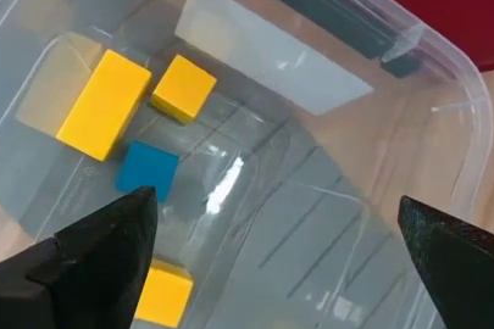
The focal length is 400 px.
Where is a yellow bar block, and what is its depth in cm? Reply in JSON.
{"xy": [98, 118], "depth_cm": 23.2}
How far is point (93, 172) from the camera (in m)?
0.26
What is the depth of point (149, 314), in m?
0.23
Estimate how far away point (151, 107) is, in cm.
27.4
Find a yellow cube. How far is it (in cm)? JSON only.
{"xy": [184, 87], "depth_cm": 24.8}
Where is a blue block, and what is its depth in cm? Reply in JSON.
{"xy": [150, 163], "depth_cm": 25.4}
